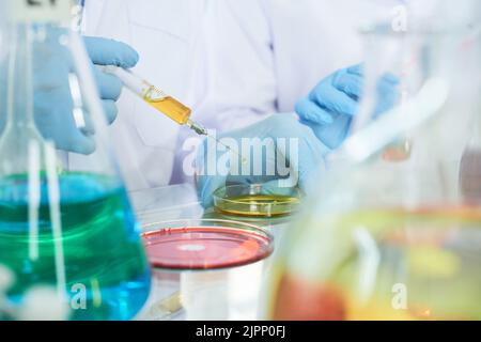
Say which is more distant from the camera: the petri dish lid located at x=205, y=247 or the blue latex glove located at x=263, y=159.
the blue latex glove
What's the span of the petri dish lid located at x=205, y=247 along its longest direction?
0.086 metres
